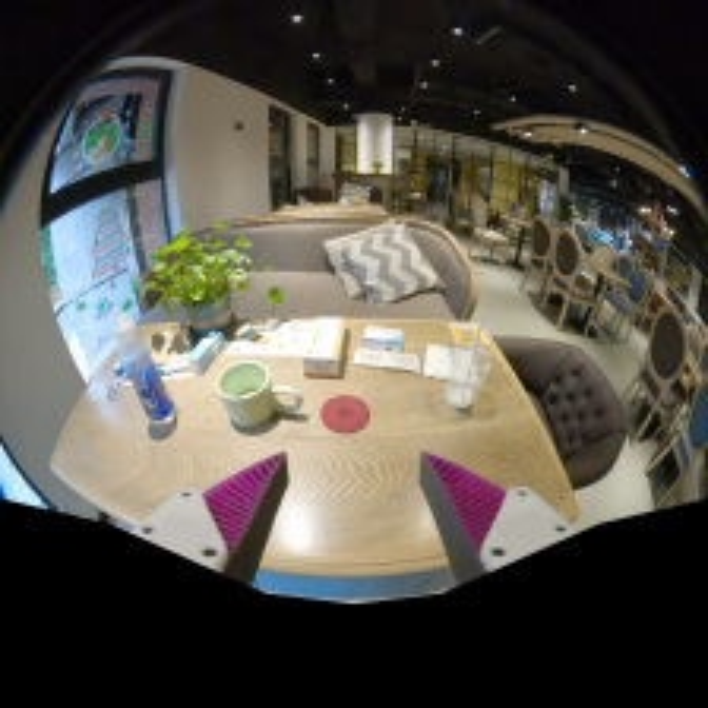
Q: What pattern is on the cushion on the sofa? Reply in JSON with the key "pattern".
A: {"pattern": "zigzag"}
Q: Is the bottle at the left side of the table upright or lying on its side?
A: Upright
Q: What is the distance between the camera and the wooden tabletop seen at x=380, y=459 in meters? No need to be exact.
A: From the viewpoint of this photo, the wooden tabletop seen at x=380, y=459 is 0.4 meters away.
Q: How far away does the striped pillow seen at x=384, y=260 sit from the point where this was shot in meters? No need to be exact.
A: From the lens, the striped pillow seen at x=384, y=260 is about 1.3 meters away.
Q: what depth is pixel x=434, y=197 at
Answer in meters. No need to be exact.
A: The estimated depth of pixel x=434, y=197 from the camera is 5.4 meters.
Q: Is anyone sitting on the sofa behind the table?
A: No, it's empty.
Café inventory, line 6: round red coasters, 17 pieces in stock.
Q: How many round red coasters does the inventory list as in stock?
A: 17 pieces
